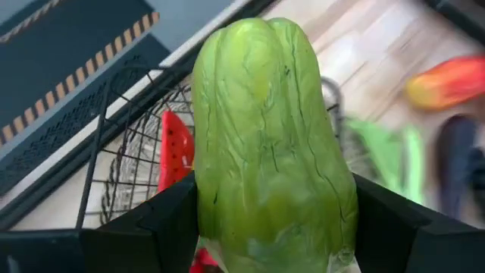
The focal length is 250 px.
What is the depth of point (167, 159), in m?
0.276
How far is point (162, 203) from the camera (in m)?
0.073
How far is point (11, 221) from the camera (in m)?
0.324
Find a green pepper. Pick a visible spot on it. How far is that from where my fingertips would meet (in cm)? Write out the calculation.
Where the fingertips would meet: pixel (267, 182), depth ≈ 11.0 cm
Green pepper: pixel (270, 144), depth ≈ 7.4 cm
Forward = object depth - fingertip depth = 7.4 - 11.0 = -3.6 cm
Right of the fingertips ≈ -0.3 cm
Down from the fingertips ≈ -1.7 cm
Total distance = √(forward² + right² + down²) = √((-3.6)² + (-0.3)² + (-1.7)²) = 4.0 cm
